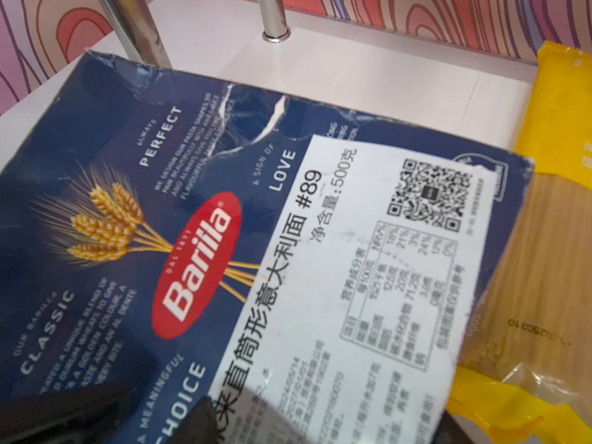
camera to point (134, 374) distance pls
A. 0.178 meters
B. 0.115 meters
B
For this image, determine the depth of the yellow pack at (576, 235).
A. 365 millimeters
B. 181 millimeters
B
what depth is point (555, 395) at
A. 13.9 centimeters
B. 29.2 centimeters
A
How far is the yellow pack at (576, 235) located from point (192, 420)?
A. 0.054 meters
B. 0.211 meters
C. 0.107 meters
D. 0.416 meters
B
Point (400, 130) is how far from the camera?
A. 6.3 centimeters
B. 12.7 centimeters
B
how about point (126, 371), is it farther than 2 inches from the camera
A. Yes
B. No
A
